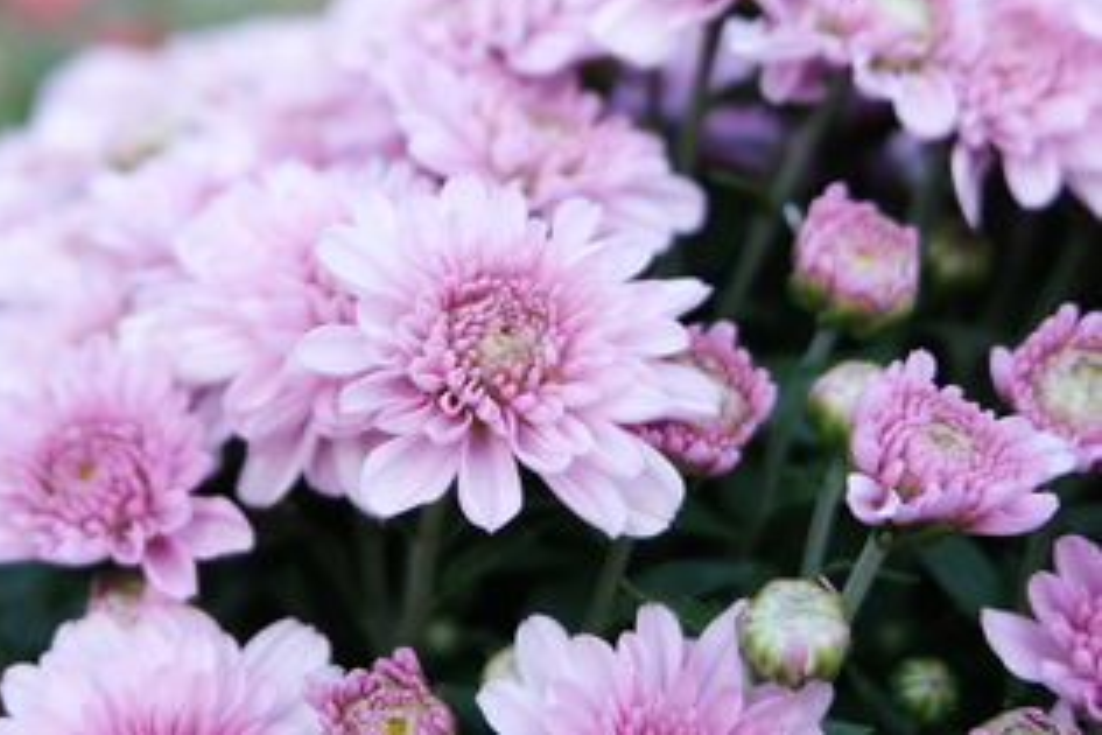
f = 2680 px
- Estimate the dense petal arrangement @ (509, 358)'s real width, not how big it looks in the image. [centimeters]
= 5.5
- Along the viewing direction, how far away is the flower bud @ (855, 264)? [centimeters]
= 36.7
- How wide is the flower bud @ (855, 264) where the fingers would close on it? [centimeters]
= 1.8
- Can you estimate how wide the green stem @ (778, 201) actually is? [centimeters]
= 0.3
- What's the straight distance from the green stem @ (778, 201) over to the flower bud @ (855, 264)? [centimeters]
= 3.9
- Please tell me whether the dense petal arrangement @ (509, 358) or the green stem @ (778, 201) is farther from the camera.
= green stem
